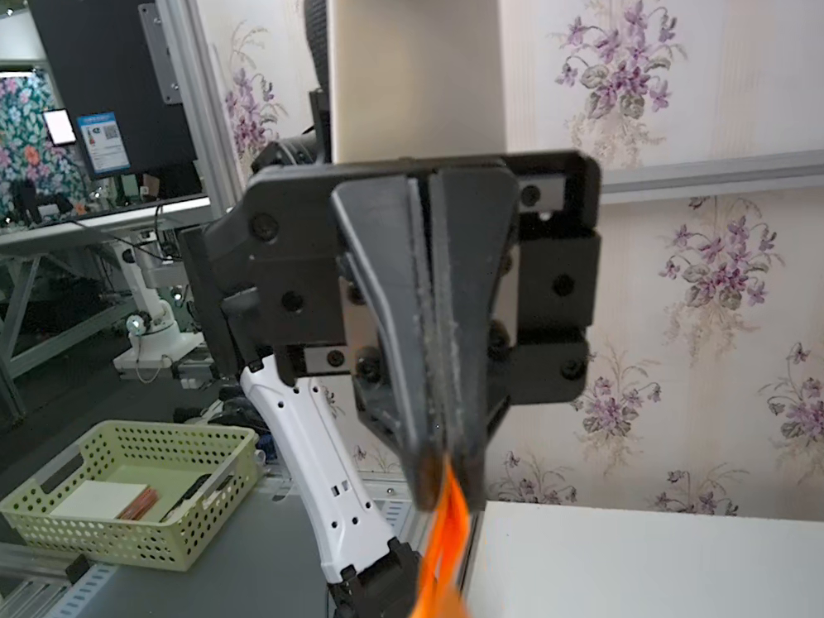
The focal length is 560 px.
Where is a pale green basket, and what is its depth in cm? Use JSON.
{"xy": [165, 456], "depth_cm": 91.2}
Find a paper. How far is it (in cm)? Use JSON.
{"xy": [99, 125], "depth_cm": 73.9}
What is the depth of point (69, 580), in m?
0.741
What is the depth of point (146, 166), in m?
0.786
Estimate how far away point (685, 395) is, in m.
0.704
